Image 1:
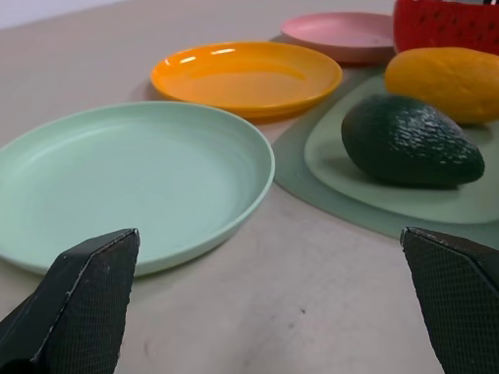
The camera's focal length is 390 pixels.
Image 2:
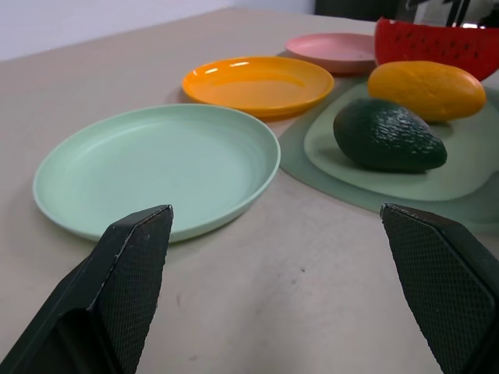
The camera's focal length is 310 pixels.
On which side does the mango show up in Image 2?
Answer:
right
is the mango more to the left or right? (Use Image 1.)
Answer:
right
